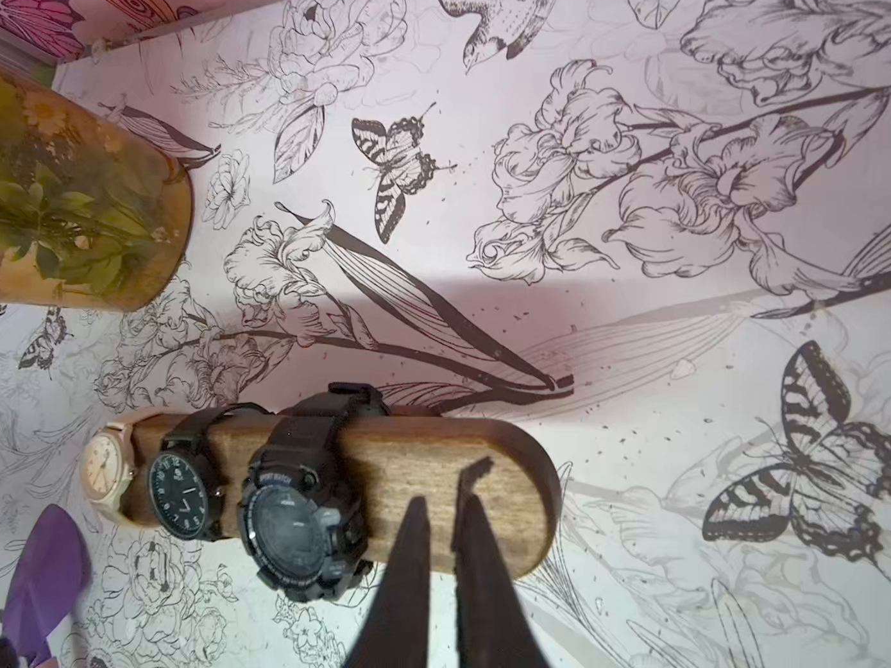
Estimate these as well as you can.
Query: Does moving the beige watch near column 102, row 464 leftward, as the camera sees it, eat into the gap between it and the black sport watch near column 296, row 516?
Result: No
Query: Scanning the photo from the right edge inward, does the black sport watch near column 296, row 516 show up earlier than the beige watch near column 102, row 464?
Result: Yes
